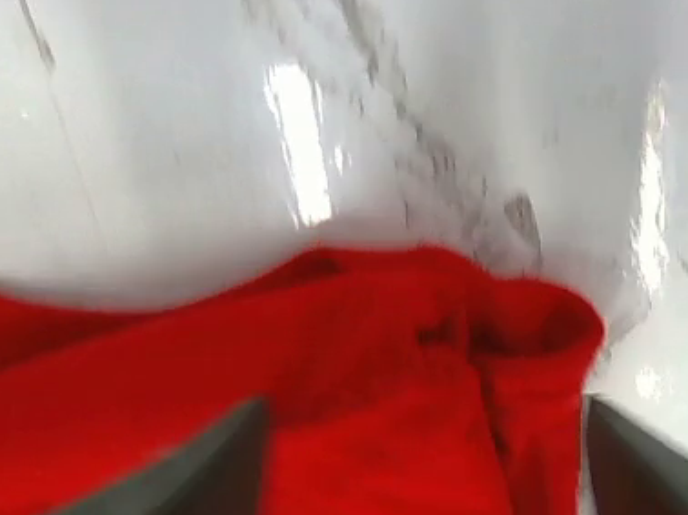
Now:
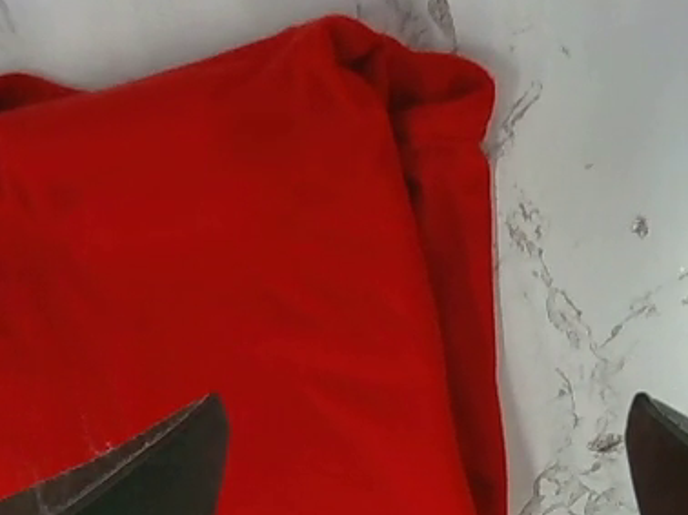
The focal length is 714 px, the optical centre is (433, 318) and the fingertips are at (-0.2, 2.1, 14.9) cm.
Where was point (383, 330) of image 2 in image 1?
out of view
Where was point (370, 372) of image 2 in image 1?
out of view
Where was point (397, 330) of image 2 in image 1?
out of view
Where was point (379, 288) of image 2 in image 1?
out of view
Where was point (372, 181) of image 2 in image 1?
[458, 452]
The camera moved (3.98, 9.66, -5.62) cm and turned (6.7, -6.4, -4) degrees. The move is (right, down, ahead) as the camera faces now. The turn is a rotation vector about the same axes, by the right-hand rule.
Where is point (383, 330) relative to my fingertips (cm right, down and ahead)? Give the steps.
Same point in image 1: out of view, so can't triangulate
Estimated depth ≈ 23.7 cm
Right of the camera = (x − centre x) × depth ÷ focal length = (383 − 433) × 23.7 ÷ 714 = -1.7 cm
Down from the camera = (y − centre y) × depth ÷ focal length = (330 − 318) × 23.7 ÷ 714 = 0.4 cm
Offset = (right, down, depth) − fingertips = (-1.7, 0.4, 23.7) − (-0.2, 2.1, 14.9) = (-1.5, -1.7, 8.8) cm
Would closing now pinch that exact spot? no
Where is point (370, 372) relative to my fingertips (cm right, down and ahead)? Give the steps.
Same point in image 1: out of view, so can't triangulate
Estimated depth ≈ 24.3 cm
Right of the camera = (x − centre x) × depth ÷ focal length = (370 − 433) × 24.3 ÷ 714 = -2.1 cm
Down from the camera = (y − centre y) × depth ÷ focal length = (372 − 318) × 24.3 ÷ 714 = 1.8 cm
Offset = (right, down, depth) − fingertips = (-2.1, 1.8, 24.3) − (-0.2, 2.1, 14.9) = (-1.9, -0.3, 9.4) cm
Would closing now pinch that exact spot? no
